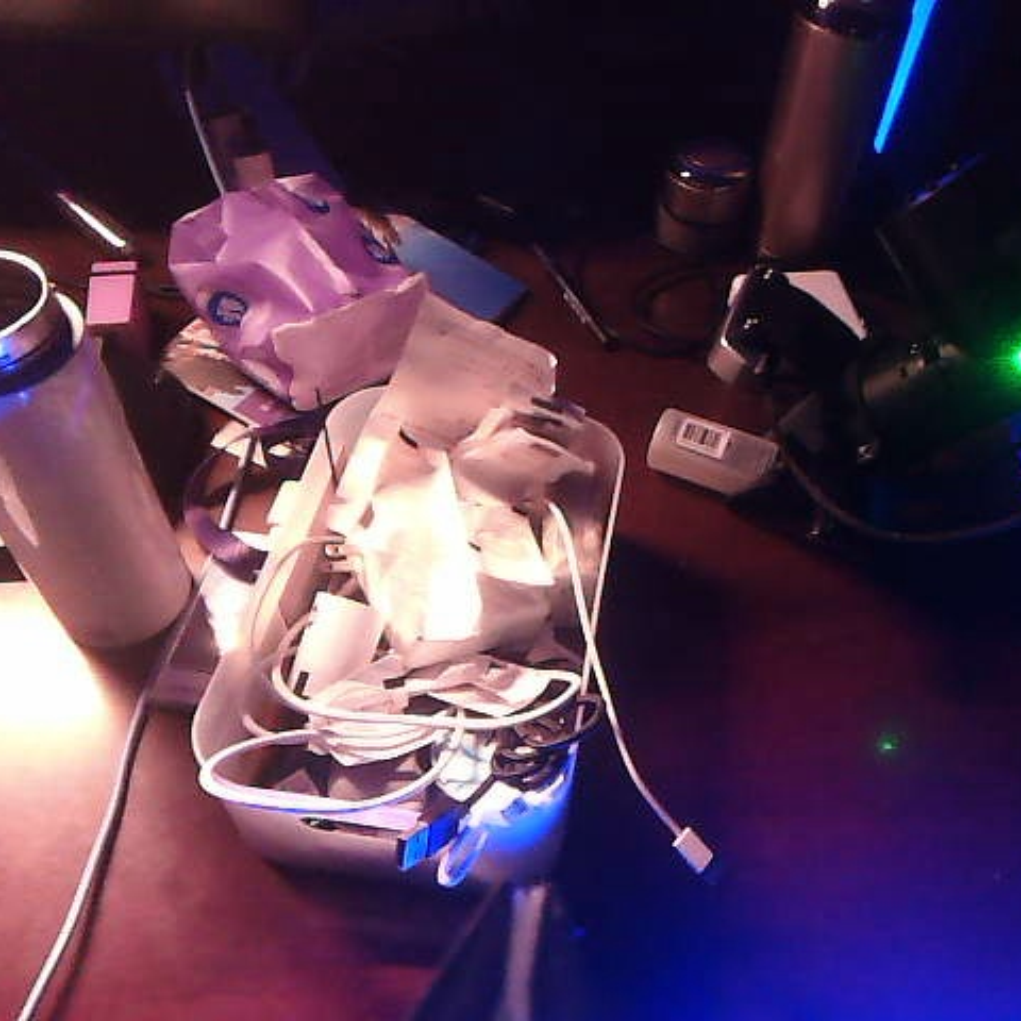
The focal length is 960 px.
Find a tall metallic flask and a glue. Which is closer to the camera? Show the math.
Tall metallic flask: pixel (828, 130), depth ≈ 64.5 cm
Glue: pixel (705, 443), depth ≈ 57.3 cm
Compare the depths: 57.3 < 64.5
Closer to the camera: glue
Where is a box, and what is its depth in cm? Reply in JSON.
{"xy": [609, 481], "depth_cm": 49.9}
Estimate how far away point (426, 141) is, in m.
0.774
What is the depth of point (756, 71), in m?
0.772
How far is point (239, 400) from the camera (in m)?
0.591
